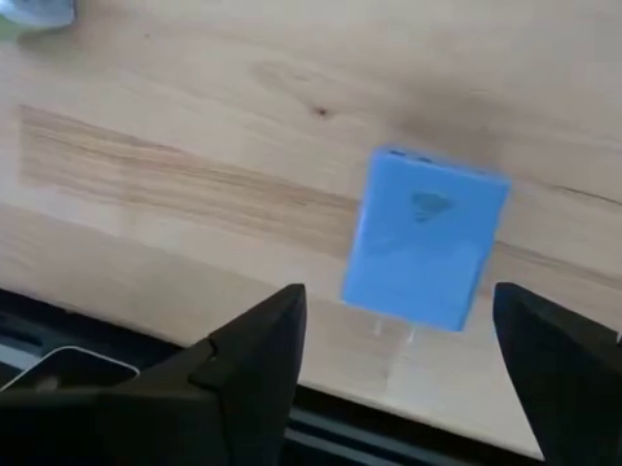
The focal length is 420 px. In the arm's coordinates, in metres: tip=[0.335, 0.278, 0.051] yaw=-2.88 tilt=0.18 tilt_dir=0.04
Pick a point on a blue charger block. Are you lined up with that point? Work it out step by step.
Blue charger block: at (432, 205)
Going straight down, the gripper lands at: (413, 259)
Gap right in the image ≈ 0.005 m
Gap up in the image ≈ 0.017 m
Image right, in the arm's axes = (cos(yaw), sin(yaw)) = (cos(-2.88), sin(-2.88)) = (-0.966, -0.259)
Image up, in the arm's axes = (-sin(yaw), cos(yaw)) = (0.259, -0.966)
Move = gap right × image right + gap up × image up = 0.005 × (-0.966, -0.259) + 0.017 × (0.259, -0.966) = (0.000, -0.018) m
New position = tip + move = (0.335, 0.278) + (0.000, -0.018) = (0.335, 0.260) m
Distance to move = √(0.000² + (-0.018)²) = 0.018 m
Lined up (within 0.02 m)? 0.018 < 0.02, so yes
